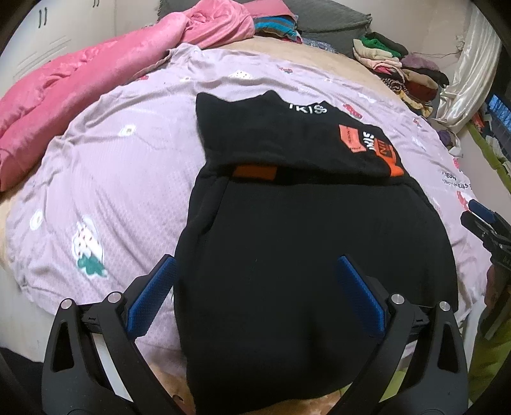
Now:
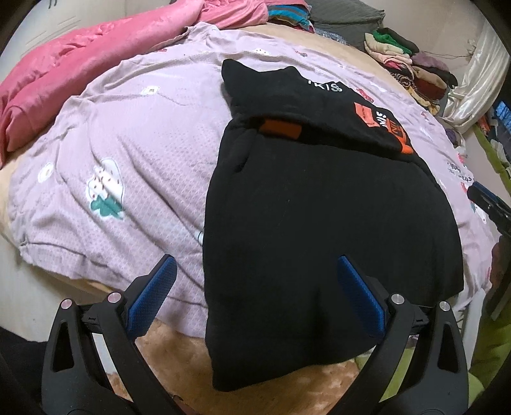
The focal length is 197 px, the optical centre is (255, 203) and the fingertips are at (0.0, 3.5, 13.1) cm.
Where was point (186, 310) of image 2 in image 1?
[169, 355]
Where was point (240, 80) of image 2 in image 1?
[213, 117]
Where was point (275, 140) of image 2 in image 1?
[249, 186]
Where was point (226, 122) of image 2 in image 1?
[199, 168]
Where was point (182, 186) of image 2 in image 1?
[153, 250]
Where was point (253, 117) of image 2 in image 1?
[224, 165]
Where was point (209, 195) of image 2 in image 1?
[177, 260]
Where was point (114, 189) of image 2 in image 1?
[95, 250]
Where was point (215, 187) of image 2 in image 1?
[182, 251]
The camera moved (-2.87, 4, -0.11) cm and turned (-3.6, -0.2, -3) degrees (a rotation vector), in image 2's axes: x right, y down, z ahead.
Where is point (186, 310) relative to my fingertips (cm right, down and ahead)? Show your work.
Same point in image 1: (169, 355)
Lens distortion: too large to triangulate
Depth ≈ 13.6 cm
Right of the camera ≈ -5.6 cm
Down from the camera ≈ 8.7 cm
Offset = (right, down, depth) - fingertips = (-5.6, 8.7, 13.6) - (0.0, 3.5, 13.1) = (-5.6, 5.2, 0.5) cm
Would closing now pinch that exact spot? no
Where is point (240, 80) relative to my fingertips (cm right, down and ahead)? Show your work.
Same point in image 1: (213, 117)
Lens distortion: significant, but it mostly cancels in the depth
With the camera's turn undone = (213, 117) rotated by (3.6, 0.2, 3) degrees = (217, 100)
Parallax in x = 217 - 240 = -23 px
Pixels from centre = 217 - 255 = -38 px
Depth = (focal length * move right - pixels from centre * move ahead) / parallax = (197 * (-2.87) - (-38) * (-0.11)) / (-23) = (-565.39 - 4.18) / (-23) = -569.57 / (-23) = 24.8 cm
Right of the camera ≈ -2.2 cm
Down from the camera ≈ -18.1 cm
Offset = (right, down, depth) - fingertips = (-2.2, -18.1, 24.8) - (0.0, 3.5, 13.1) = (-2.2, -21.6, 11.7) cm
Would closing now pinch that exact spot? no
